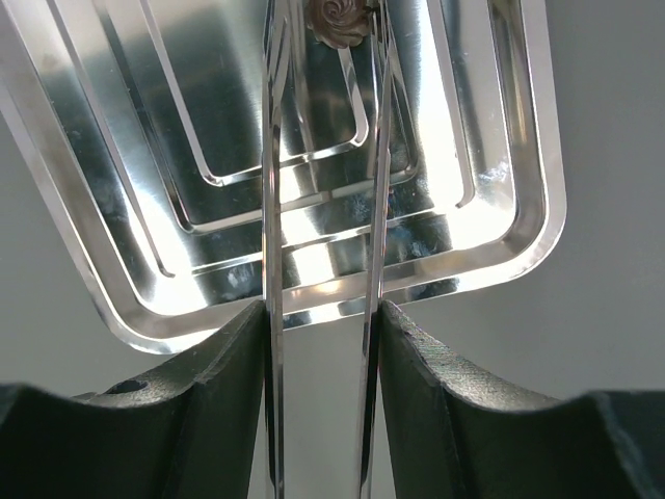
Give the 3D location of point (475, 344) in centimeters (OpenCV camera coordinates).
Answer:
(8.3, 5.3, 23.5)

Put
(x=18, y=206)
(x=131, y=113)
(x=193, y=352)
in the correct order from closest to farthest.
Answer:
(x=193, y=352), (x=131, y=113), (x=18, y=206)

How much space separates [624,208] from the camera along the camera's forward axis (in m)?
0.20

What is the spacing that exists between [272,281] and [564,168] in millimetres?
162

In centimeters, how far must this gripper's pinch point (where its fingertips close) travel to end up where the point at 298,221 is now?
8.0

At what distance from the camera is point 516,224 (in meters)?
0.21

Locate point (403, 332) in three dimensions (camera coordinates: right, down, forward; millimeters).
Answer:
(19, 21, 110)

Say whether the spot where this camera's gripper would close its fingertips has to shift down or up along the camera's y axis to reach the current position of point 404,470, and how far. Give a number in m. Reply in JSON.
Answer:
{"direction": "down", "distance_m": 0.030}

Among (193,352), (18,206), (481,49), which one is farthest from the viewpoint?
(18,206)

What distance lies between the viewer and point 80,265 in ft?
0.75

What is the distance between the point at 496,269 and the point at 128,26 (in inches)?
8.62

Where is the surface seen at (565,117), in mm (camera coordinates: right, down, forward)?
(112, -65, 193)

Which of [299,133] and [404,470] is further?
[299,133]

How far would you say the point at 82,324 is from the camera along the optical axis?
24.9 cm

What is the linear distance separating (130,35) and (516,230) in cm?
21.6

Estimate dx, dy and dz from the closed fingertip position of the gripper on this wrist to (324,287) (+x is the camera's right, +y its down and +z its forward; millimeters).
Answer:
(-1, -1, 79)

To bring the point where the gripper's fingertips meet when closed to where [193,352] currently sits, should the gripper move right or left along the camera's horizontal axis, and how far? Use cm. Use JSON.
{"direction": "left", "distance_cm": 2.8}

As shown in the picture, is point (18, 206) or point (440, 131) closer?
point (440, 131)

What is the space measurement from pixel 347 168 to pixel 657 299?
183mm

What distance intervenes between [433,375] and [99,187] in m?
0.21

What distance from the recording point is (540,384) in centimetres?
24.1

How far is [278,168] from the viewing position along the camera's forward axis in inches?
8.30

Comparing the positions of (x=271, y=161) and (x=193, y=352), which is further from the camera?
(x=271, y=161)

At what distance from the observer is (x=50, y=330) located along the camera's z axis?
0.25 meters

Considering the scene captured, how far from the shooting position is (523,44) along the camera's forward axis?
0.18 metres

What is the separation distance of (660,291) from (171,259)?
269mm

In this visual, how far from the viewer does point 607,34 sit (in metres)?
0.18
